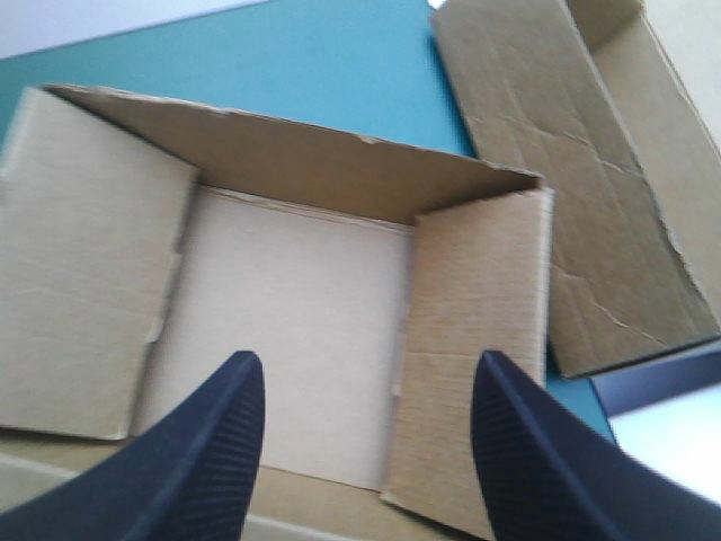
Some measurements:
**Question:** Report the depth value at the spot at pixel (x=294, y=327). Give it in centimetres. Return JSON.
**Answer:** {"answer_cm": 37.6}

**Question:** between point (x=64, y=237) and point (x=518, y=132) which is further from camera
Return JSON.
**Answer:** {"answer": "point (x=518, y=132)"}

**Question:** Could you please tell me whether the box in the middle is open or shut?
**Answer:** It is open.

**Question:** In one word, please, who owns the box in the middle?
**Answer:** Unknown

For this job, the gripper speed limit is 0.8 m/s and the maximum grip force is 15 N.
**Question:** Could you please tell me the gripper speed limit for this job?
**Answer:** 0.8 m/s

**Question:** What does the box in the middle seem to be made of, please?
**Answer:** It seems to be made of brown cardboard.

